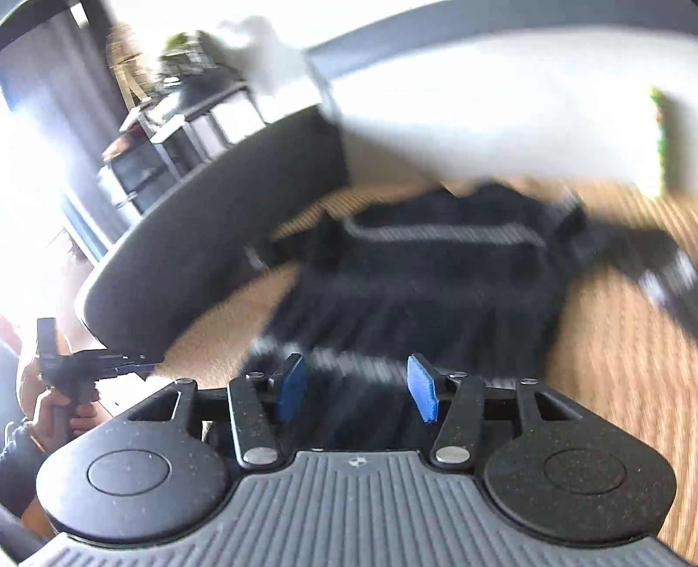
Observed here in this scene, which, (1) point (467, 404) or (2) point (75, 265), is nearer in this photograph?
(1) point (467, 404)

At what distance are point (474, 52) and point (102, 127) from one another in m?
1.902

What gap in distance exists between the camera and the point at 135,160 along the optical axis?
121.8 cm

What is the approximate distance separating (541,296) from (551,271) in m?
0.043

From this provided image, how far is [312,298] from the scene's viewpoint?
489 mm

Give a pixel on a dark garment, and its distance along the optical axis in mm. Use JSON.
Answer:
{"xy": [419, 279], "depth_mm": 439}

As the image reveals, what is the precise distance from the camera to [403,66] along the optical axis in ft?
2.077

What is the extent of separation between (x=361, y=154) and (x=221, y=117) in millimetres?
790

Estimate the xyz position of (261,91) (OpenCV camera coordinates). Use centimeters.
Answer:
(-33.5, -70.1, 100.5)

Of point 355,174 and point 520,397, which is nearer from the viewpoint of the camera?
point 520,397

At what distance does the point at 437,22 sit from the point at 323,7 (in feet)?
1.193

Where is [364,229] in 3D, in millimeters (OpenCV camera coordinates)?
(20, -98, 584)

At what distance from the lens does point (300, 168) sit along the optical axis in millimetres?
834

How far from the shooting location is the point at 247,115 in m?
1.122

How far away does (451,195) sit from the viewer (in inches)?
23.47

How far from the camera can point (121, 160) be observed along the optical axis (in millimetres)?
1173

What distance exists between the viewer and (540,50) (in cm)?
43.5

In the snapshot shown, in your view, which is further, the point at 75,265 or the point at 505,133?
the point at 75,265

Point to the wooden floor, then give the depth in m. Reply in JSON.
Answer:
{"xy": [620, 349], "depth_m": 0.266}
